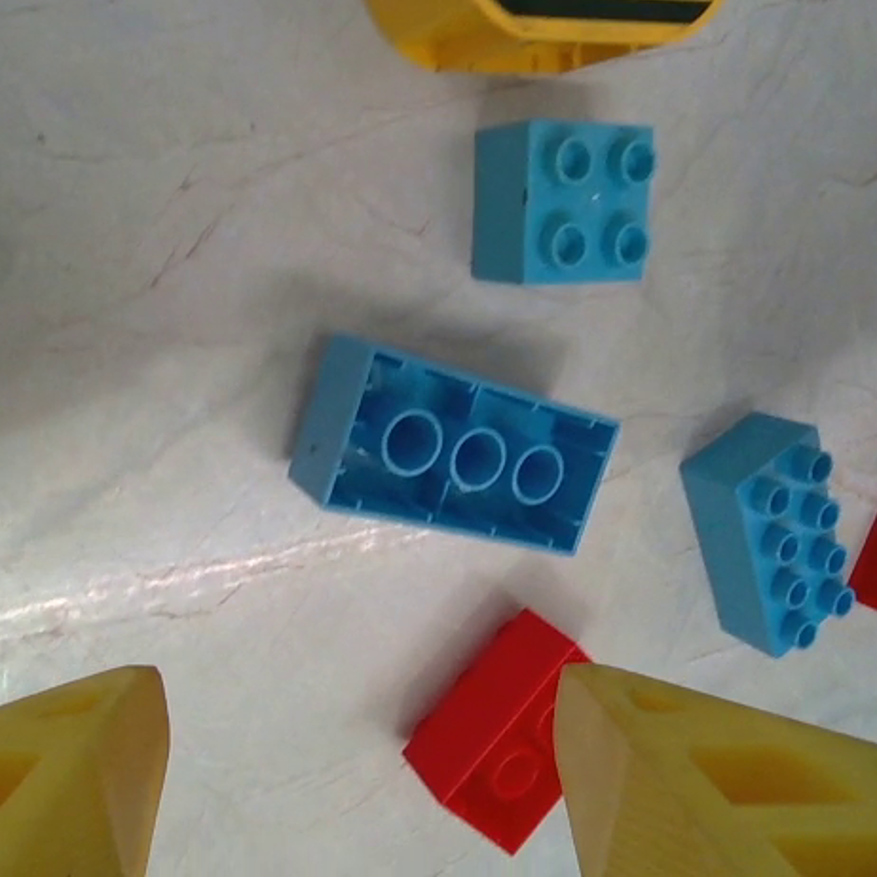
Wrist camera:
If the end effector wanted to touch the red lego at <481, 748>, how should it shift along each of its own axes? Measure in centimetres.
2.8 centimetres right; 6.7 centimetres down; 5.1 centimetres forward.
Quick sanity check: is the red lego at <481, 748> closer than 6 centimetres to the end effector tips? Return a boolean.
False
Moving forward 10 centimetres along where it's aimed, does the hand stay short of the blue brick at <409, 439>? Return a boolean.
False
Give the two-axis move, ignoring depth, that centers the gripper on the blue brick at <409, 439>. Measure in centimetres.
1.0 centimetres right; 0.5 centimetres up.
